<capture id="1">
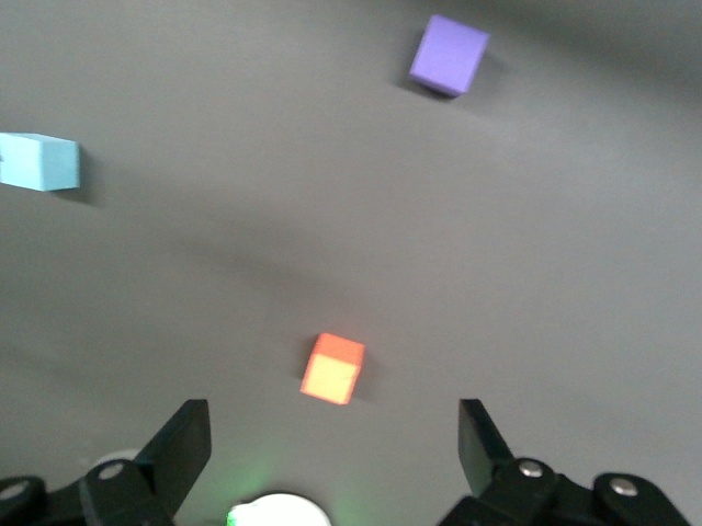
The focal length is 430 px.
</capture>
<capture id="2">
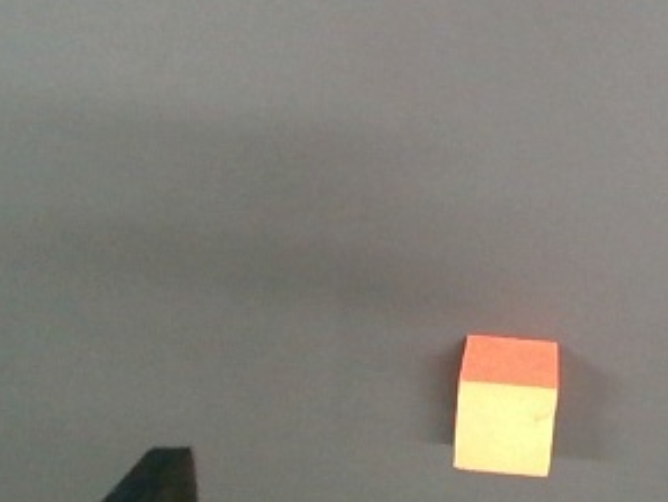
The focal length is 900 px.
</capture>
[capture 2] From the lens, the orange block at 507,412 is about 55.0 centimeters away.
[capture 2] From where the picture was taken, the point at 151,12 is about 56.8 centimeters away.
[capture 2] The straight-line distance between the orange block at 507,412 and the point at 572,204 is 13.5 centimeters.
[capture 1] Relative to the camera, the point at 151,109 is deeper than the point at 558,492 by 44.5 centimeters.
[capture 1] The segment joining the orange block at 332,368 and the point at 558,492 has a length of 47.2 centimeters.
